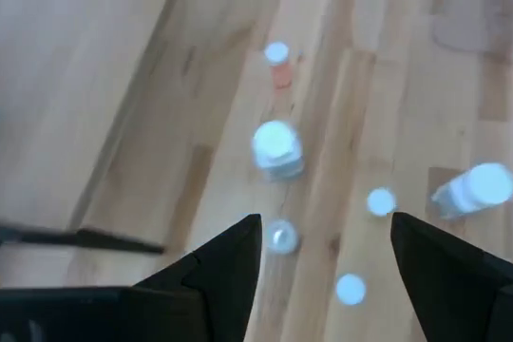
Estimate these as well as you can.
The longer of the cap @ x=351, y=284 and the white bottle @ x=482, y=188 in real life is the white bottle.
Taking the white bottle @ x=482, y=188 as reference, the cap @ x=351, y=284 appears on the left side in the photo.
Since the small white-capped bottle @ x=277, y=48 won't move, the white bottle @ x=482, y=188 must go to the left in the image to meet it.
The white bottle @ x=482, y=188 is the target; the vertical direction the cap @ x=351, y=284 needs to travel in the image is up.
